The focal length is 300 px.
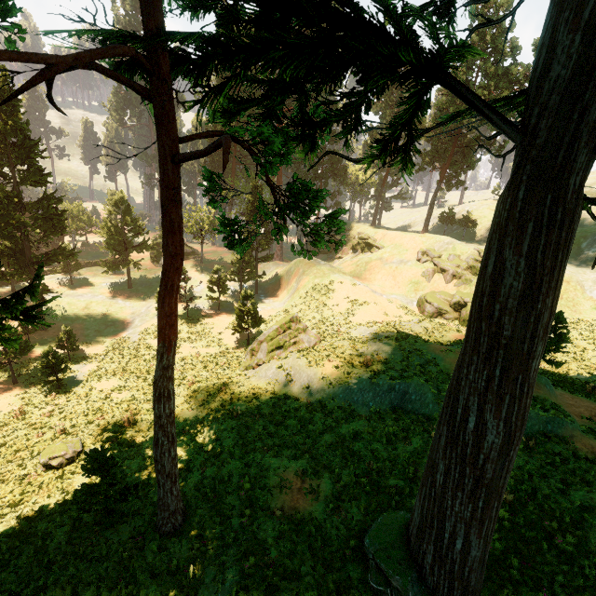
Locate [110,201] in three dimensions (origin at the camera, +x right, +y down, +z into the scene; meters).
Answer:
(-24.60, -12.63, 39.06)

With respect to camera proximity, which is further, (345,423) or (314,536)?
(345,423)

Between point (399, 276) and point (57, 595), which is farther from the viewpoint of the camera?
point (399, 276)

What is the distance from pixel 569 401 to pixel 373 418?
34.1 ft

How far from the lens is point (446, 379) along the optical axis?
16.3m

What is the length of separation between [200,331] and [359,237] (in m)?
31.7

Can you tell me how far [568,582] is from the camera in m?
8.16

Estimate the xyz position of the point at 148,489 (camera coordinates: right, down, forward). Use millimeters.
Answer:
(-6430, 8233, 12820)

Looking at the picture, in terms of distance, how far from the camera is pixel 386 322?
28531 mm

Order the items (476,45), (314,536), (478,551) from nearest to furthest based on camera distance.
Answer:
(478,551) → (314,536) → (476,45)

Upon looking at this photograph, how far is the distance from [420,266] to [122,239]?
41.8 meters

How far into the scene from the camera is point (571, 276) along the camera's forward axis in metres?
32.0

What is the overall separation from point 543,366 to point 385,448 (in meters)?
18.3

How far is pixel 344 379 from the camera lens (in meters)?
18.4

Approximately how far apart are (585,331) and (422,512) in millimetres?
29766

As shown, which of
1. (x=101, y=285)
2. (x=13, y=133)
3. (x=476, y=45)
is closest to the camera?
(x=13, y=133)

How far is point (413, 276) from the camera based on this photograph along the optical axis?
40.6 metres

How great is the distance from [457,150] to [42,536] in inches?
2276

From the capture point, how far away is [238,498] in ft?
38.3

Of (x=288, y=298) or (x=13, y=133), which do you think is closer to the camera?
(x=13, y=133)

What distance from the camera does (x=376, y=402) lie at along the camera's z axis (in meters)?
16.3

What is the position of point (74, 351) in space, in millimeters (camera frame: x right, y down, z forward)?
(-21190, 5087, 28312)

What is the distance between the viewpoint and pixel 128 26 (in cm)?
7169
